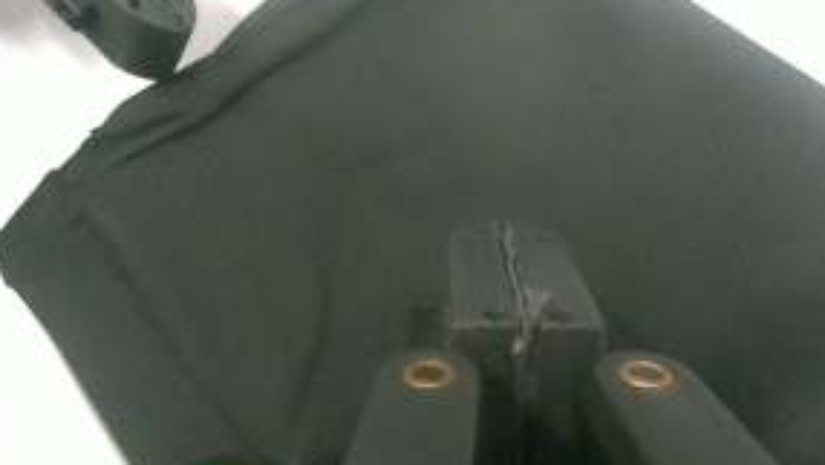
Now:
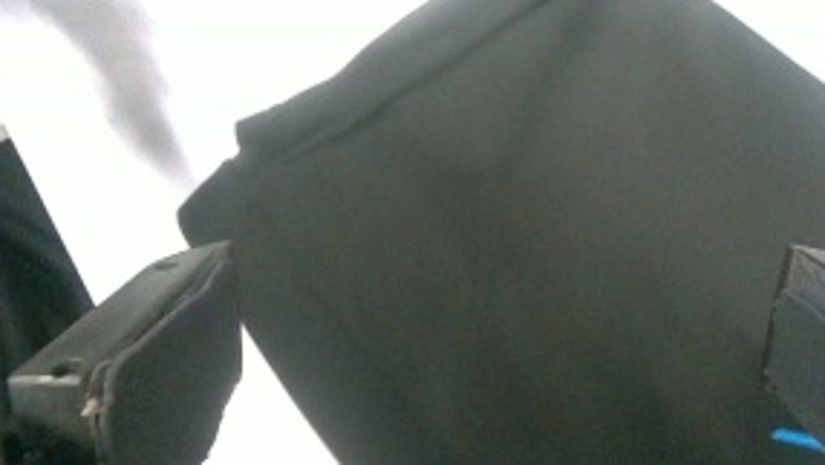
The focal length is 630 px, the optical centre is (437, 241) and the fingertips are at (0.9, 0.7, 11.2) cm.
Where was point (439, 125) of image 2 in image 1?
[295, 111]
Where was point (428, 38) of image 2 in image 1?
[291, 15]
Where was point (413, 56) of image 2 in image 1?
[275, 35]
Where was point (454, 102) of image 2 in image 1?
[313, 84]
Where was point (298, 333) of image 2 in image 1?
[119, 353]
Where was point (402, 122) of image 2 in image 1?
[259, 107]
